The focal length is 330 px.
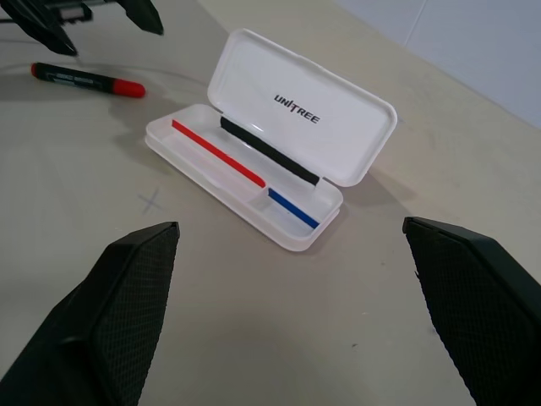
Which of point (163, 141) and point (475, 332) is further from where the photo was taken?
point (163, 141)

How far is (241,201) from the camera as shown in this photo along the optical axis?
296mm

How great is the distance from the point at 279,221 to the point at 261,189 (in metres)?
0.037

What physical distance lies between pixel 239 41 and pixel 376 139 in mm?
165

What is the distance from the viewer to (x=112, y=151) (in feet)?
1.105

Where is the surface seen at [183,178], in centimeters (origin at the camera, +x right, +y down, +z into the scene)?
(-8.0, -2.2, 33.0)

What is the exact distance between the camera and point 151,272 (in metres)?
0.081

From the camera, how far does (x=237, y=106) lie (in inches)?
13.50

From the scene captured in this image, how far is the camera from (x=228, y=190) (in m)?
0.302

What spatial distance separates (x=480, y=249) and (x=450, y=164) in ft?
1.448

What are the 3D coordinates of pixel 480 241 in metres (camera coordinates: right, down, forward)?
(0.048, 0.009, 0.073)

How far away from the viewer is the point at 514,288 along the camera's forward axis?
6.1 centimetres

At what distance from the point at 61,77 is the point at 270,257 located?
0.297m

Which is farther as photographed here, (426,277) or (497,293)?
(426,277)

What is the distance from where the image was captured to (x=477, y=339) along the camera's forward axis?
0.223 ft

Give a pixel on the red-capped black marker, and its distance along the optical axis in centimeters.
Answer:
[86, 80], 36.2 centimeters

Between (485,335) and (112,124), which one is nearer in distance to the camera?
(485,335)

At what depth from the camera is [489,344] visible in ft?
0.212
